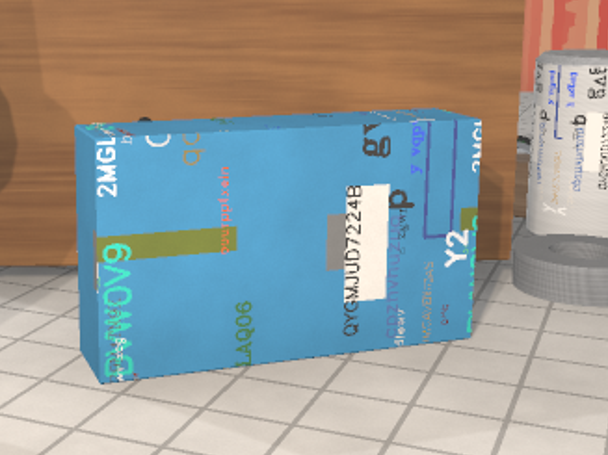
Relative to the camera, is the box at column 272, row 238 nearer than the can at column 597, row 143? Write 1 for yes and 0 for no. 1
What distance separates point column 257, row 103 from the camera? Looks like 51.7 cm.
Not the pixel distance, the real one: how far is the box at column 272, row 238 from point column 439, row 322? Around 8.9 cm.
